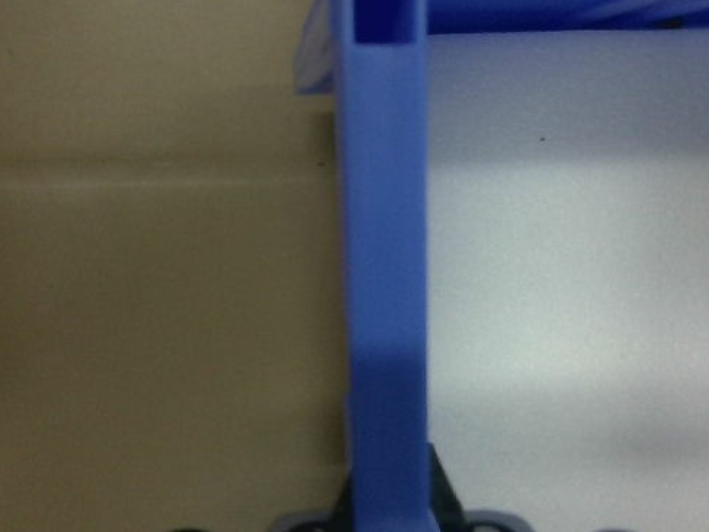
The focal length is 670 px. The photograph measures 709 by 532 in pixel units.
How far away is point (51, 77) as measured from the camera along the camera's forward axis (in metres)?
0.24

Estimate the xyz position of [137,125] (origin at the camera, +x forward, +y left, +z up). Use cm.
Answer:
(24.0, 7.9, 5.1)

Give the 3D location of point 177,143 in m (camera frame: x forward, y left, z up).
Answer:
(0.242, 0.064, 0.045)

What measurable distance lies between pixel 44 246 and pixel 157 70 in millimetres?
77

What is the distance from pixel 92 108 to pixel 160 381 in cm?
10.4

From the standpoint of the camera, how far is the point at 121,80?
0.779ft

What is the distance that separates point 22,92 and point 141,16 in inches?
1.99

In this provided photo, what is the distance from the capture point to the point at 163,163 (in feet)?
0.80

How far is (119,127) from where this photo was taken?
0.24 meters

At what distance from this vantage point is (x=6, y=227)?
0.797 ft

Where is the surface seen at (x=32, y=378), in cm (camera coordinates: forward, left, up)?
(25.2, 12.1, -4.2)

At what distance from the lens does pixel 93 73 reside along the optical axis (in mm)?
236

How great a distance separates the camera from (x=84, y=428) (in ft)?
0.84

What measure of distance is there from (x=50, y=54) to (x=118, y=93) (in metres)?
0.03

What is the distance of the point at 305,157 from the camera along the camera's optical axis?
0.24 meters

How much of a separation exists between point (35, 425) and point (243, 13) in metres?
0.17

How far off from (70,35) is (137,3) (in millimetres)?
26

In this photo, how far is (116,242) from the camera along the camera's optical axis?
24.6cm
